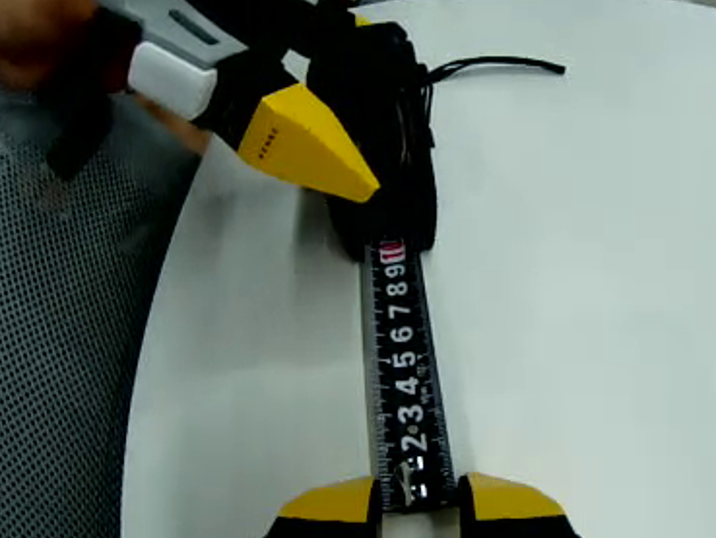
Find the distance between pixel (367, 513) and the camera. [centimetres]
8.5 centimetres.
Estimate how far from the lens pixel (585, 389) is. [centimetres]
12.5 centimetres.
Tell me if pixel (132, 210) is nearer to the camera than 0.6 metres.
Yes.
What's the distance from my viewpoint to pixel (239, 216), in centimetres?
22.6 centimetres.
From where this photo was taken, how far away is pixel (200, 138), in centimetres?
29.8 centimetres.
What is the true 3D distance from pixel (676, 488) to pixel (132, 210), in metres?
0.311 metres.
